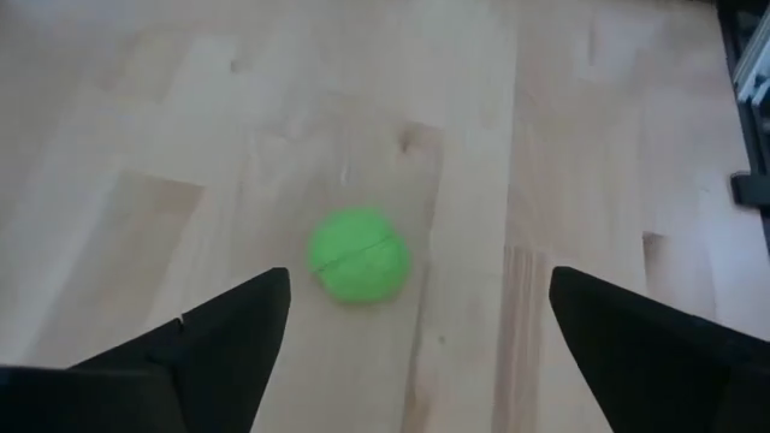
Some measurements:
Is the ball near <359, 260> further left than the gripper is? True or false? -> true
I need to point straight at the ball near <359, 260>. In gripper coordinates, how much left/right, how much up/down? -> left: 24 mm / down: 26 mm
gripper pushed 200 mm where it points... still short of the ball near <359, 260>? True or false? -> false
